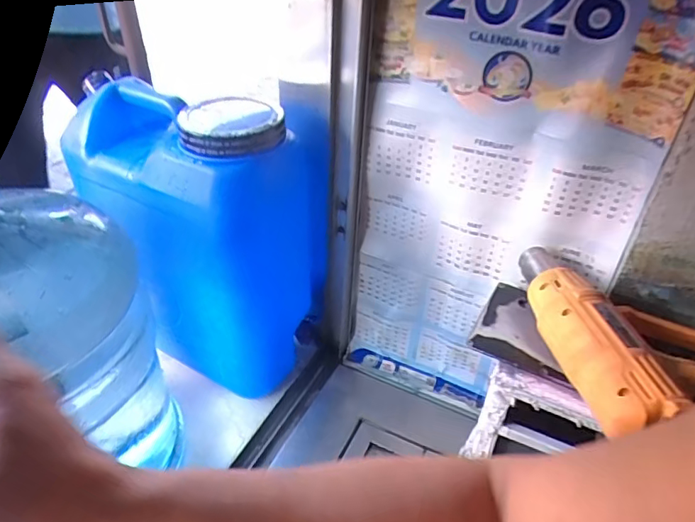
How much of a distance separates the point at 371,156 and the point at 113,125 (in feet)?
1.09

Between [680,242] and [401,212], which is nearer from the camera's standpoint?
[680,242]

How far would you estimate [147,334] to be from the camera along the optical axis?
20.73 inches

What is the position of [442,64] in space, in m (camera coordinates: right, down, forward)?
(0.101, -0.208, 0.538)

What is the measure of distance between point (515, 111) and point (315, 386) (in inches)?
19.85

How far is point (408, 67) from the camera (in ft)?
1.86

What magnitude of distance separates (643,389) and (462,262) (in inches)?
11.39

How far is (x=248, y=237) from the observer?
623 millimetres

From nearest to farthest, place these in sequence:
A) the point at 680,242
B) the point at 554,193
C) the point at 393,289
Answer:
the point at 680,242
the point at 554,193
the point at 393,289

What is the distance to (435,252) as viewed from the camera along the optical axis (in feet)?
2.21

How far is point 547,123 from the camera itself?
21.02 inches

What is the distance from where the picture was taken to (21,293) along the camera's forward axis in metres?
0.40

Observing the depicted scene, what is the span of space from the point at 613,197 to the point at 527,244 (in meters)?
0.11

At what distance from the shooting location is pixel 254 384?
74.6cm

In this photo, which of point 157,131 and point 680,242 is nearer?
point 680,242

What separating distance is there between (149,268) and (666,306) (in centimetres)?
60.8

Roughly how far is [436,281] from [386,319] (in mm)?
128

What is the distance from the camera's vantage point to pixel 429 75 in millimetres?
568

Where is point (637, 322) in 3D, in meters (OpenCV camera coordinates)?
(0.295, 0.062, 0.516)

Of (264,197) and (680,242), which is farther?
(264,197)

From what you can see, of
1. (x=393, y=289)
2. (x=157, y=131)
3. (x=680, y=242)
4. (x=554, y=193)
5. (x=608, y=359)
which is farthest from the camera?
(x=393, y=289)

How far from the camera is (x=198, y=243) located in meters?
0.60

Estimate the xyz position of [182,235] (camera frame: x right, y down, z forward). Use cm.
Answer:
(-19.6, -3.0, 60.6)
